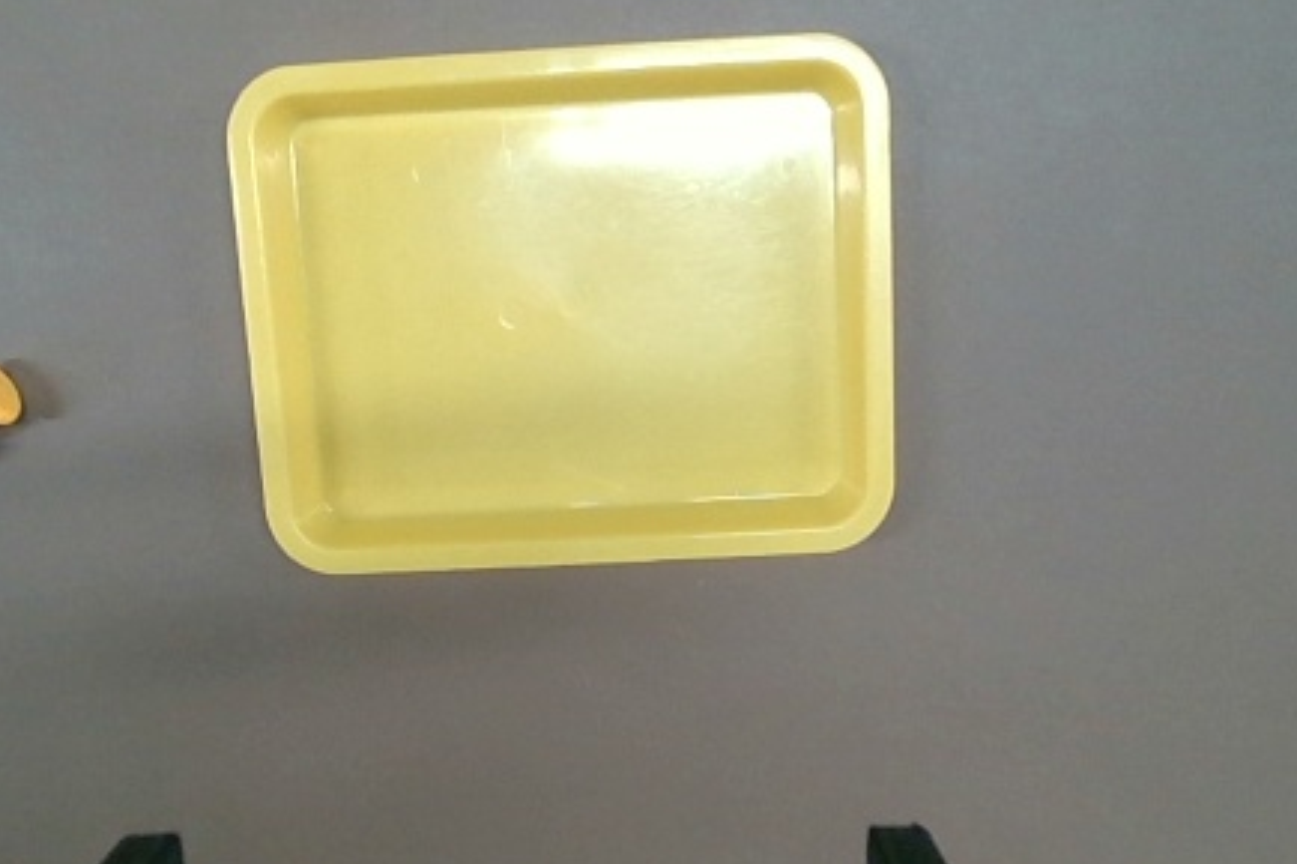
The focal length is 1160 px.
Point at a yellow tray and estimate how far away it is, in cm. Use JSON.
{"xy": [566, 309], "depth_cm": 61.7}
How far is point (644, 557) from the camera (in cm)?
61.1
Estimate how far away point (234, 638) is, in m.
0.654
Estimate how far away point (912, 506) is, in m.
0.628
